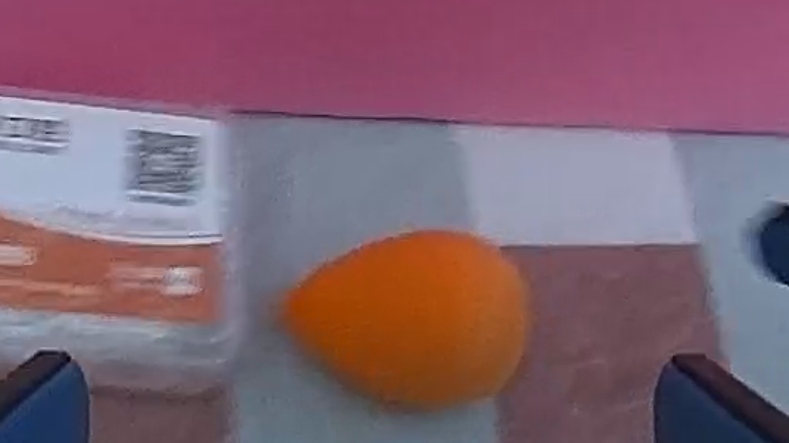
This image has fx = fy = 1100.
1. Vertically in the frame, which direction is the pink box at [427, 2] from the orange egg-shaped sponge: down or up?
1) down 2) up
2)
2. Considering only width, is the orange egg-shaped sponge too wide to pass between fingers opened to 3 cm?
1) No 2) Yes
2)
